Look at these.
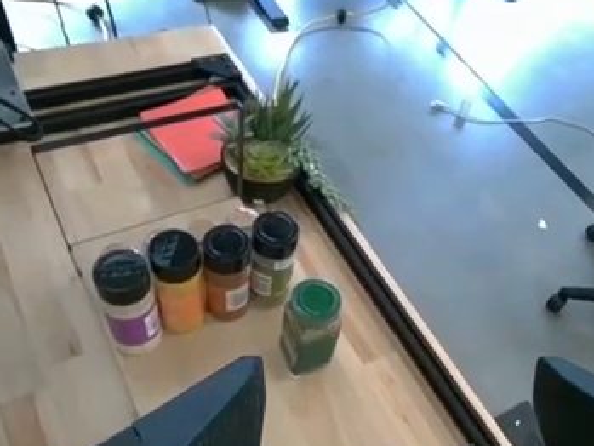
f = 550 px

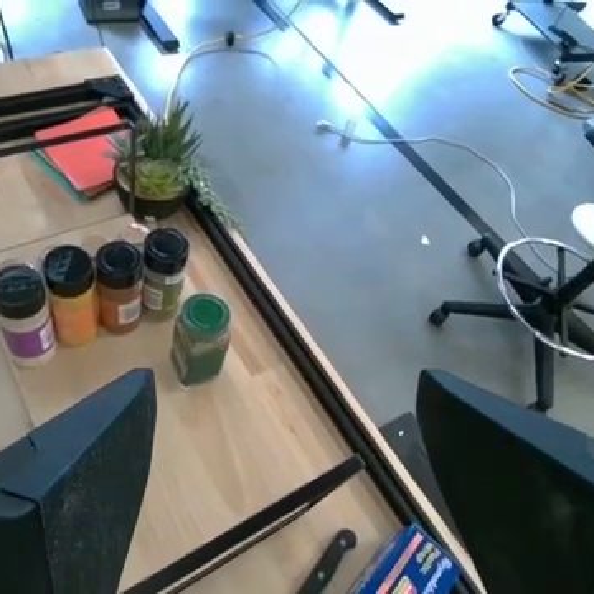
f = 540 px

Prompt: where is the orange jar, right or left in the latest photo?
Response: Left.

